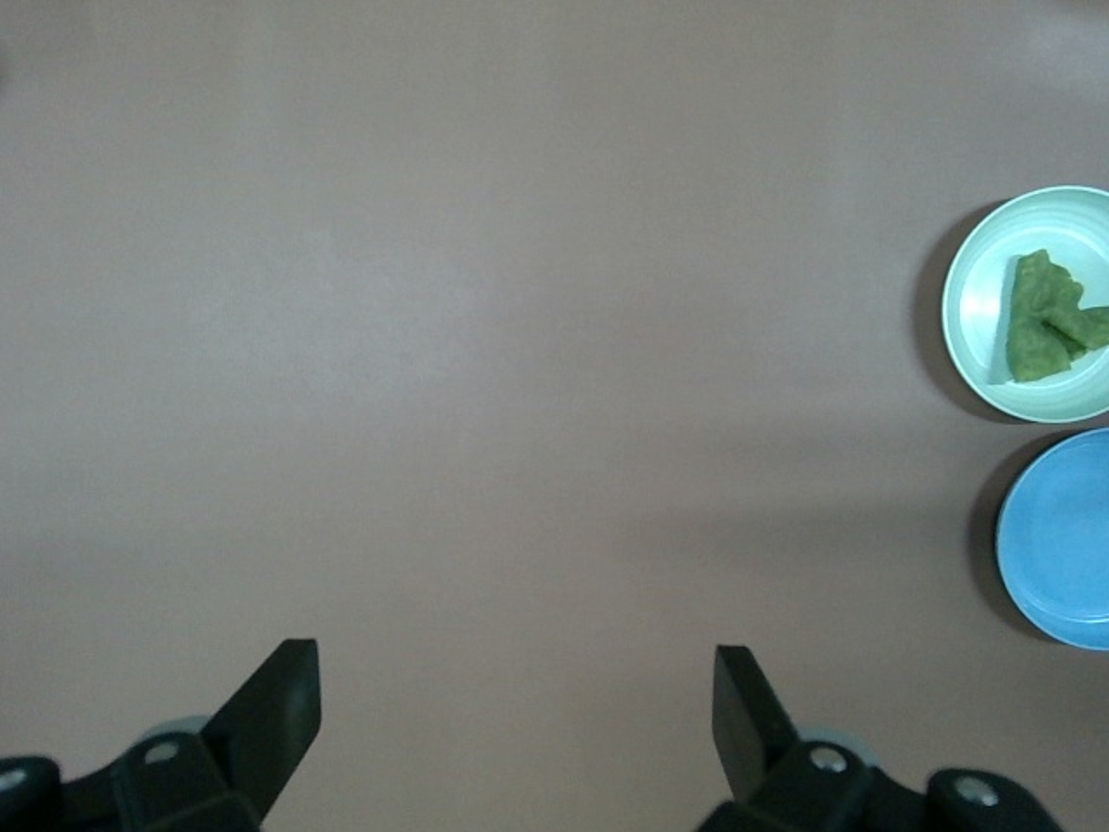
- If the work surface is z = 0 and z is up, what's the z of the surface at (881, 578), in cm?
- 0.0 centimetres
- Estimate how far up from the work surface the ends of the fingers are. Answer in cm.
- 43.6 centimetres
